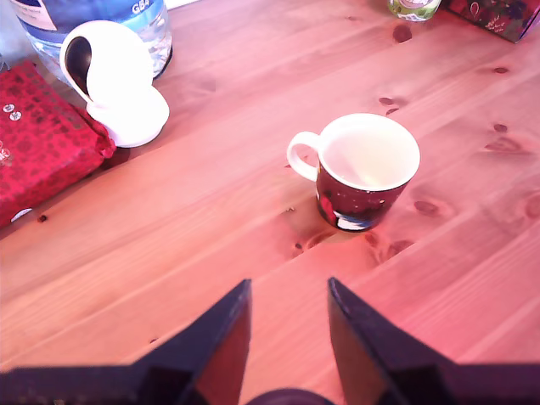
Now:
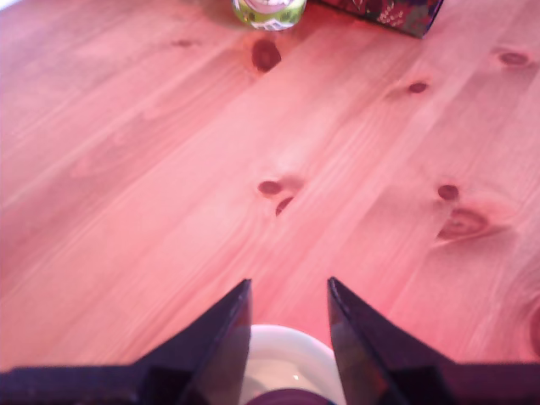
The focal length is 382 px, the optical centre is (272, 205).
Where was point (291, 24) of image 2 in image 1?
[424, 19]
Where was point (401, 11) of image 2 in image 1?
[503, 22]
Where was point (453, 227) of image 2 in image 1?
[497, 145]
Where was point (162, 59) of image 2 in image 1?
[337, 25]
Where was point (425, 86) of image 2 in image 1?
[506, 70]
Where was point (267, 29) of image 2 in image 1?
[407, 19]
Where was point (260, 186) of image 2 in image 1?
[380, 99]
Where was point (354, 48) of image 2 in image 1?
[463, 40]
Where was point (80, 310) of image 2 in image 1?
[274, 129]
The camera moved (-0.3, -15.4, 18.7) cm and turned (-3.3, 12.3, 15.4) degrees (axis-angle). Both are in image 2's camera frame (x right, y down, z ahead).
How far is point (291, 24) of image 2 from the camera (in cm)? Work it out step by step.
Match in image 1: (424, 19)
Lens distortion: small
With the camera's turn undone = (424, 19) rotated by (3.3, -12.3, -15.4) degrees = (284, -22)
Disparity in y = -22 - 24 = -46 px
Pixels from centre = -22 - 205 = -227 px
Depth = (focal length * move down - pixels from centre * move ahead) / disparity = (382 * (-15.4) - (-227) * 18.7) / (-46) = (-5882.8 - (-4244.9)) / (-46) = -1637.9 / (-46) = 35.6 cm
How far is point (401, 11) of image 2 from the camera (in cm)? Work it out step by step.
Match in image 1: (503, 22)
Lens distortion: small
With the camera's turn undone = (503, 22) rotated by (3.3, -12.3, -15.4) degrees = (354, -31)
Disparity in x = 354 - 401 = -47 px
Pixels from centre = 354 - 272 = 82 px
Depth = (focal length * move right - pixels from centre * move ahead) / disparity = (382 * (-0.3) - 82 * 18.7) / (-47) = (-114.6 - 1533.4) / (-47) = -1648 / (-47) = 35.1 cm
